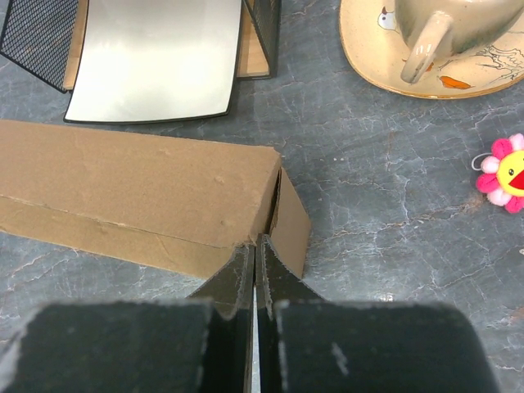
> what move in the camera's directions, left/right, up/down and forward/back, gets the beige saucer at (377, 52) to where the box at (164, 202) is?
Left by 17.0 cm; down by 15.3 cm; back by 16.9 cm.
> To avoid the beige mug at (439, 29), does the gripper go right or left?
Left.
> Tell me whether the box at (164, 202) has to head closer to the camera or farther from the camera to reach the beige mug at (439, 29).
Farther.
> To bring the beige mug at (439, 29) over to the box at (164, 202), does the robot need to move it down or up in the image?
Down.
